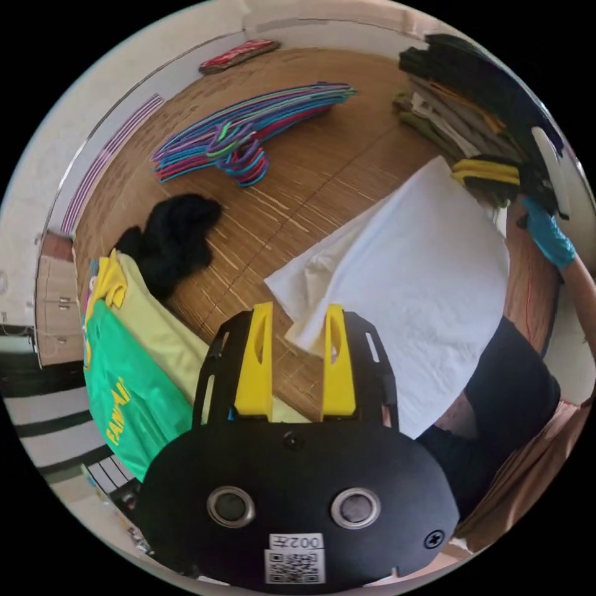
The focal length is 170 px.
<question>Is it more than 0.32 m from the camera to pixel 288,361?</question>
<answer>no</answer>
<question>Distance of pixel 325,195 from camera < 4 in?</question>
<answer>no</answer>
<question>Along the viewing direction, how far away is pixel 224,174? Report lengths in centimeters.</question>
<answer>29.3 cm</answer>
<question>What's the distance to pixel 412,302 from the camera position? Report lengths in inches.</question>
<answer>8.2 in</answer>
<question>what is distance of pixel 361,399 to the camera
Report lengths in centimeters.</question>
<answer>6.3 cm</answer>
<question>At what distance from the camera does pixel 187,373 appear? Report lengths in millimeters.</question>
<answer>216 mm</answer>
